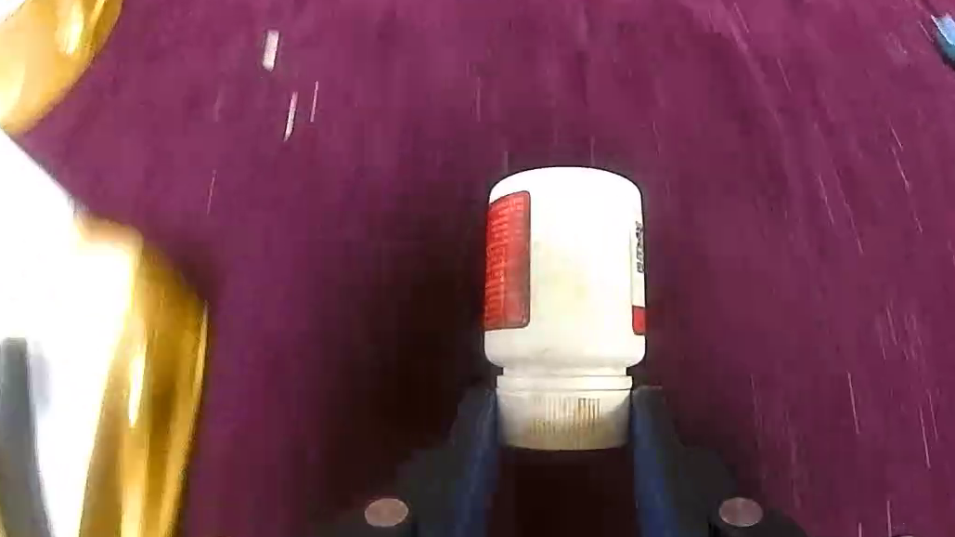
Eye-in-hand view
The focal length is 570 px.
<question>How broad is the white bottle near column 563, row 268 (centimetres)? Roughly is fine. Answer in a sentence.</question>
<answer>The white bottle near column 563, row 268 has a width of 3 cm.</answer>
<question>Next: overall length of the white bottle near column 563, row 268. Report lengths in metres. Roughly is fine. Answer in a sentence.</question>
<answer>The longest measurement of the white bottle near column 563, row 268 is around 0.06 m.</answer>
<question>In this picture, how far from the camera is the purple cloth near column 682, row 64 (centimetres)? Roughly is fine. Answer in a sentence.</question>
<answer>Along the camera's viewing axis, the purple cloth near column 682, row 64 is 19 cm out.</answer>
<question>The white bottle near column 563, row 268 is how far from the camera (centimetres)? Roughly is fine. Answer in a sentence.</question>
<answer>Along the camera's viewing axis, the white bottle near column 563, row 268 is 12 cm out.</answer>
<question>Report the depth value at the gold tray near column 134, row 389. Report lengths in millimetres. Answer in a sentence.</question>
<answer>The gold tray near column 134, row 389 is at a depth of 106 mm.</answer>
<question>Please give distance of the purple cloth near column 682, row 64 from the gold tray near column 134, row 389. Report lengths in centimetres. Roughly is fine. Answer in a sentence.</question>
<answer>The gold tray near column 134, row 389 lies at a distance from the purple cloth near column 682, row 64 of about 19 cm.</answer>
